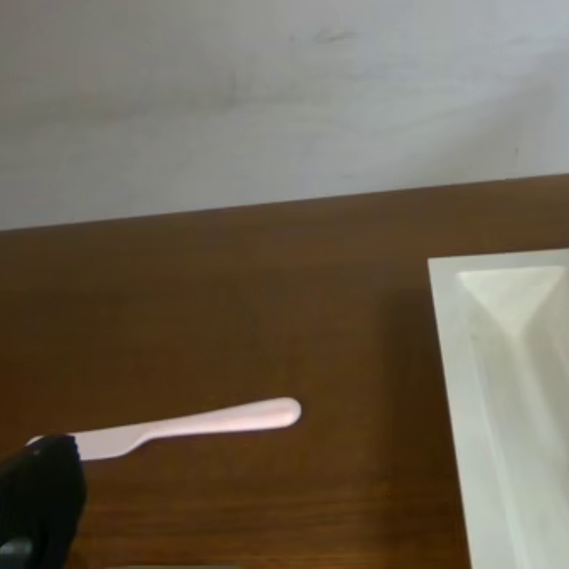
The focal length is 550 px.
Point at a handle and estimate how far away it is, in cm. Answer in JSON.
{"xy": [266, 414], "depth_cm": 33.2}
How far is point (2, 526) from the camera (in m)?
0.074
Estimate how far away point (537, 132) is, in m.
0.573
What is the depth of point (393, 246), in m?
0.496
